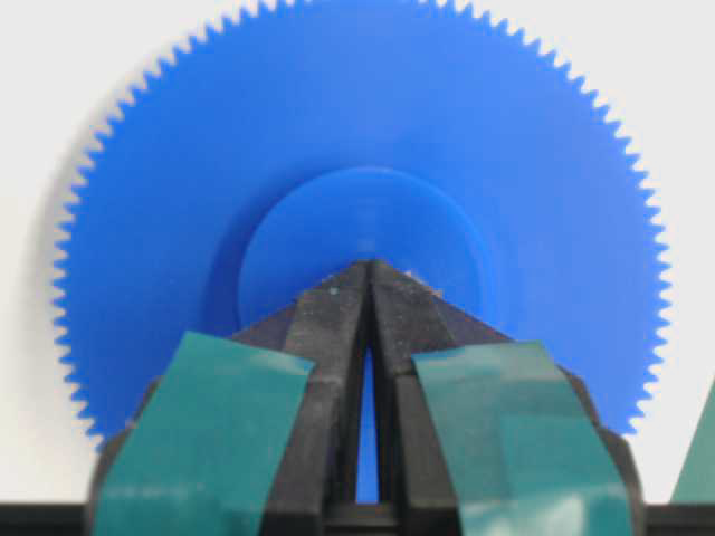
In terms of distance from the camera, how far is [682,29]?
0.548ft

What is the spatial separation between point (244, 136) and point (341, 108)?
0.92 inches

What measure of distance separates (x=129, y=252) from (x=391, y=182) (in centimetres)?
6.3

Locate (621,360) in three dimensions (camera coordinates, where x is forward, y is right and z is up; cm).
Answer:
(16.9, 6.6, -2.3)

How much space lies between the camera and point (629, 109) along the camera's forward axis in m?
0.170

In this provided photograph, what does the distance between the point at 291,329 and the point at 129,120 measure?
8.2 centimetres

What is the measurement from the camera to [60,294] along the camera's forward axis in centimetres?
17.4

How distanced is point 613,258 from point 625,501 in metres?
0.114

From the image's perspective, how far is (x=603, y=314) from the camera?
0.168m

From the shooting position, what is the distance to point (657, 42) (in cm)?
16.7

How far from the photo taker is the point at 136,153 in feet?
0.537

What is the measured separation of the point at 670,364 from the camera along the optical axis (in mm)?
182

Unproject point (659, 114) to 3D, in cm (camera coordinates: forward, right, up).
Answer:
(17.1, 7.6, 3.6)

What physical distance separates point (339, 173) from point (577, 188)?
0.056m

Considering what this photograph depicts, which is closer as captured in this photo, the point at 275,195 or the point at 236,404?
the point at 236,404

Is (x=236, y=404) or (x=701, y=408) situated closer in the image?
(x=236, y=404)

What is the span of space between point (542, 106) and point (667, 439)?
0.094 meters

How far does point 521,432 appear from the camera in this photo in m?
0.072

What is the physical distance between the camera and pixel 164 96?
163 mm

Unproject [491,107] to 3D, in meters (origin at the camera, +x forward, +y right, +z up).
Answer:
(0.165, 0.034, 0.036)

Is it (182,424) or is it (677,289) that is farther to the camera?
(677,289)
